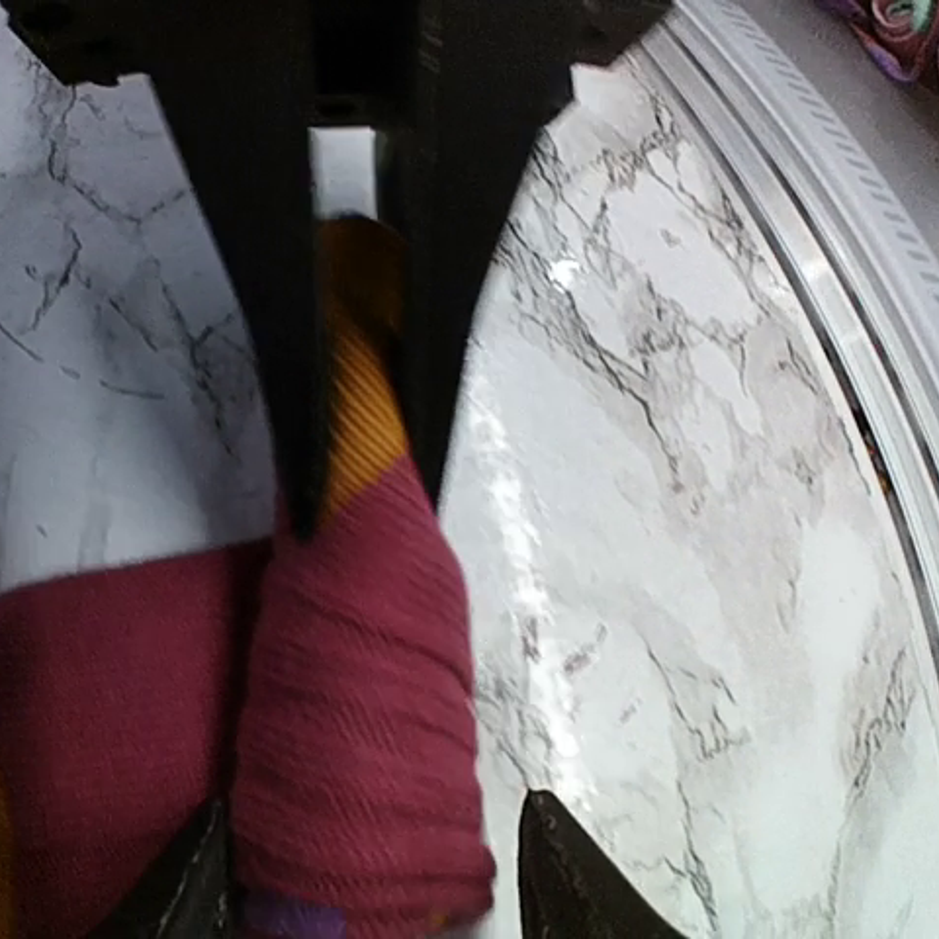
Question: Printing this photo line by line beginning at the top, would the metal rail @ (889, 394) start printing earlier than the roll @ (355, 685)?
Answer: Yes.

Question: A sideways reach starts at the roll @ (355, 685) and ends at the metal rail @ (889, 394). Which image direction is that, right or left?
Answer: Right.

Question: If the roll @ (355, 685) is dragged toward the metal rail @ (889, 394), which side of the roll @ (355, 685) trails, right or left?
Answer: Left.

